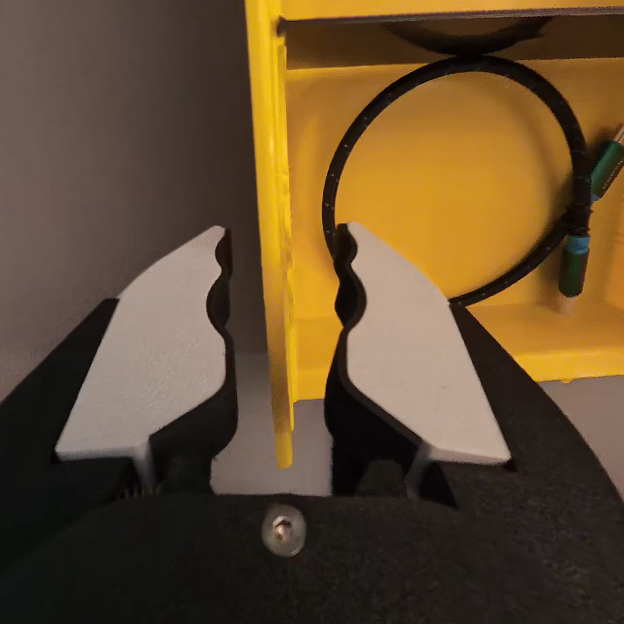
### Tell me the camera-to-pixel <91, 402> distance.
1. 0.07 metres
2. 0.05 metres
1

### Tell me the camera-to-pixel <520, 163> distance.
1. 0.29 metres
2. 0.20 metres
2

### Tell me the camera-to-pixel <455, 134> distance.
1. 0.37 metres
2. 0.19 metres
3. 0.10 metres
2

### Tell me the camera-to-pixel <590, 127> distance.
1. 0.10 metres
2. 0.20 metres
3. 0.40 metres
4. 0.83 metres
2

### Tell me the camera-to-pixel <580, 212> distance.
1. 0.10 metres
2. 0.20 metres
2

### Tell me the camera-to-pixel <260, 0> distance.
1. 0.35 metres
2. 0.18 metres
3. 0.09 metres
3

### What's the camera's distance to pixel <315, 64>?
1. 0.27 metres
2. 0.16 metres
2

